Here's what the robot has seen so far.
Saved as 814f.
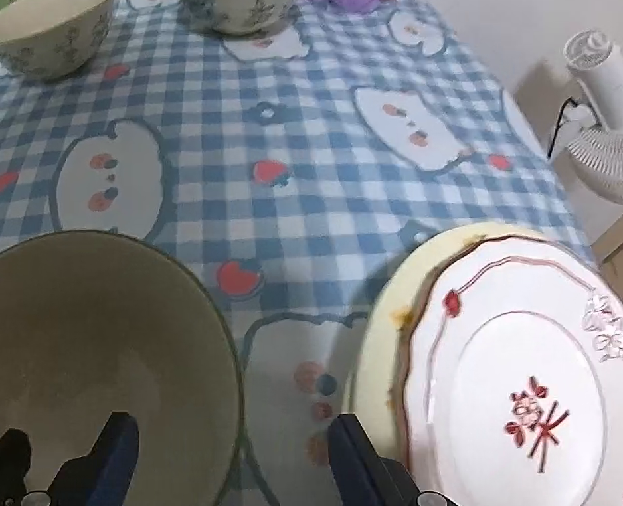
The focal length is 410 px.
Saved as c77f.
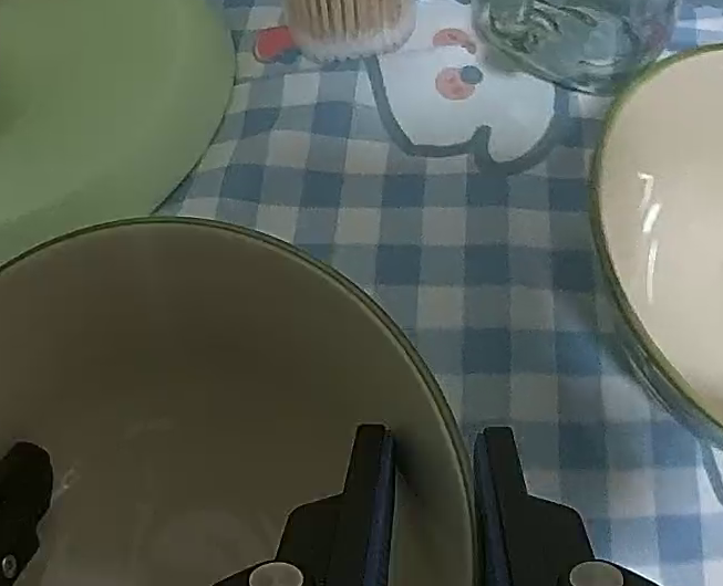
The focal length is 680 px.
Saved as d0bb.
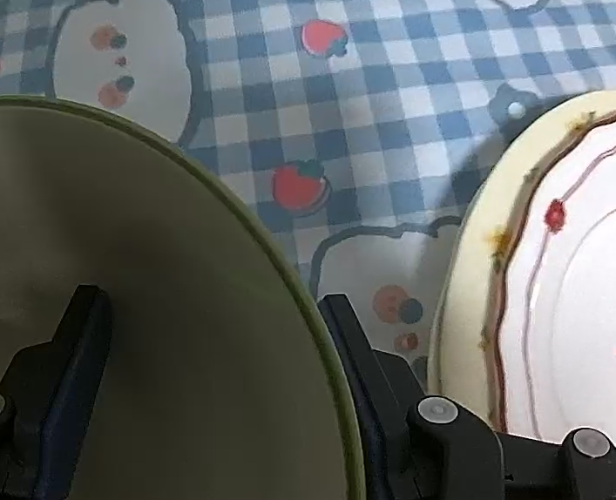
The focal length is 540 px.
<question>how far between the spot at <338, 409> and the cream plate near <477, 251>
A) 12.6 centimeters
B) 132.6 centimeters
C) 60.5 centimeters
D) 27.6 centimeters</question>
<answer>A)</answer>
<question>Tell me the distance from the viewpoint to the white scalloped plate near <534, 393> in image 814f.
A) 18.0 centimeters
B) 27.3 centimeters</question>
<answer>A)</answer>
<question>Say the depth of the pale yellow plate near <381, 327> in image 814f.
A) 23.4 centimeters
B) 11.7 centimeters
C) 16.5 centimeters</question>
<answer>C)</answer>
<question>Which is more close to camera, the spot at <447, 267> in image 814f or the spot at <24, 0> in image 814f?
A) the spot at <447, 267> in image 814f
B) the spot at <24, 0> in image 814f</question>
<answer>A)</answer>
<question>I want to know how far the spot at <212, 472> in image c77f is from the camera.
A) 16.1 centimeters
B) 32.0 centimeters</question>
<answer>A)</answer>
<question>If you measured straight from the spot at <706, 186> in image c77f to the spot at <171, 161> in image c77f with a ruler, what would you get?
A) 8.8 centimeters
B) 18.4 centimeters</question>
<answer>B)</answer>
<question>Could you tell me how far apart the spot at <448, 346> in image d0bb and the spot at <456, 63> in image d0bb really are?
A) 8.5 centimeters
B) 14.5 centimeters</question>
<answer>B)</answer>
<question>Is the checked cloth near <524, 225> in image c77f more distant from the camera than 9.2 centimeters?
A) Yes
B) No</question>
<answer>A)</answer>
